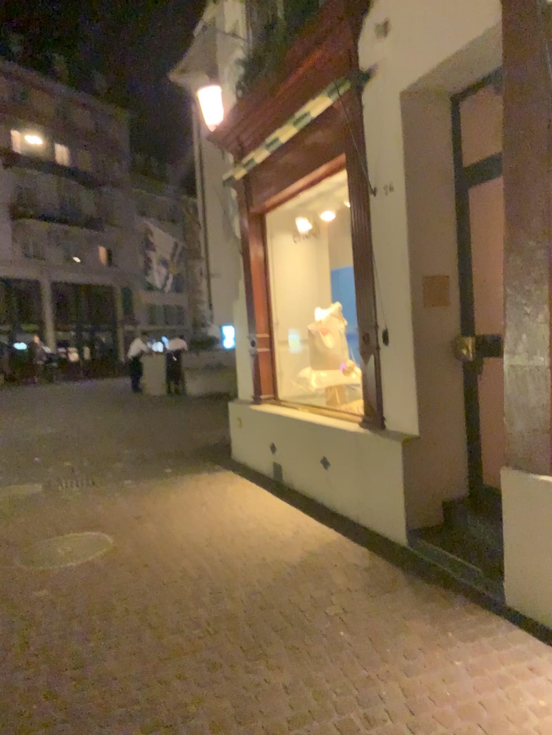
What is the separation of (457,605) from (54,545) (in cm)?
303

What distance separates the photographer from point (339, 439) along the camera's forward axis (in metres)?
4.82

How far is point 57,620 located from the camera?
11.3 feet

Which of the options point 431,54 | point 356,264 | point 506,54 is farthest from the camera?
point 356,264

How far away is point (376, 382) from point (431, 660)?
83.7 inches

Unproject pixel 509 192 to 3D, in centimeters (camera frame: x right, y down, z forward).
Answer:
(114, -82, 300)

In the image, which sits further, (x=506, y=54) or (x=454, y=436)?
(x=454, y=436)

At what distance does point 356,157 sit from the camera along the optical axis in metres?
4.40

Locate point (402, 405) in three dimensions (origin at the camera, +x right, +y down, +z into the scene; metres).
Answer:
(0.84, 0.30, 4.04)

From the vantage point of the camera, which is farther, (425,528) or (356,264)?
(356,264)

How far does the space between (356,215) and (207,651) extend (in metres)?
2.99

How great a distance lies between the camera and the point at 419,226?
13.0 feet

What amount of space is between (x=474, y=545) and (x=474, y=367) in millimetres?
1131

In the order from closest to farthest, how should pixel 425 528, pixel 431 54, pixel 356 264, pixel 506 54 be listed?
1. pixel 506 54
2. pixel 431 54
3. pixel 425 528
4. pixel 356 264

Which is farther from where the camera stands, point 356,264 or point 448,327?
point 356,264

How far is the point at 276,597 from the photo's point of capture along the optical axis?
3459 millimetres

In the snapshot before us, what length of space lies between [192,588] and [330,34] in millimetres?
3841

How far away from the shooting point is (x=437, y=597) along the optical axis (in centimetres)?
327

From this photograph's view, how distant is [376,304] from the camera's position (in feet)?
14.4

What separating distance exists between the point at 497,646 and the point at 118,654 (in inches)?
70.2

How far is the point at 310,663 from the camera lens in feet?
9.08

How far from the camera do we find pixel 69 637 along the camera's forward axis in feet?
10.6

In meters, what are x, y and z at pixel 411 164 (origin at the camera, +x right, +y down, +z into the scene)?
(0.87, -1.25, 3.94)
